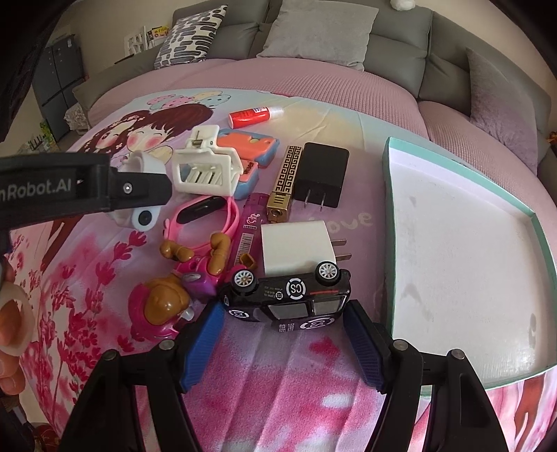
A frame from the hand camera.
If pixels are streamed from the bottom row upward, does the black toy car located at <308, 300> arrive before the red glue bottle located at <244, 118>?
Yes.
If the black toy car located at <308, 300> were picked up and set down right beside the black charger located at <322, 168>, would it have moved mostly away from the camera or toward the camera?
Away from the camera.
